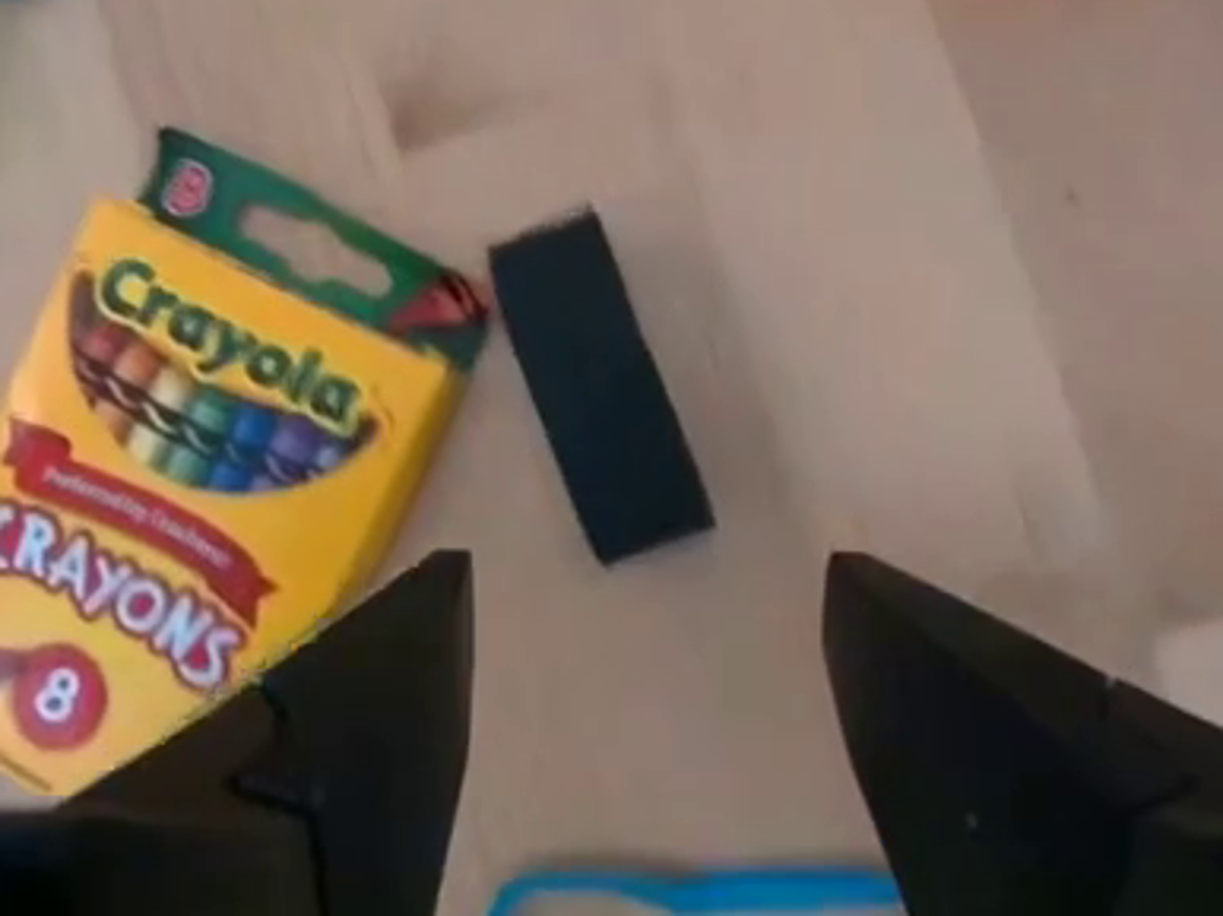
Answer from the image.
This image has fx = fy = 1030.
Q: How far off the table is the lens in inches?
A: 6.8 inches.
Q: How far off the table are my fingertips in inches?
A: 2.5 inches.
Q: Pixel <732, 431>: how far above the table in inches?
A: 0.0 inches.
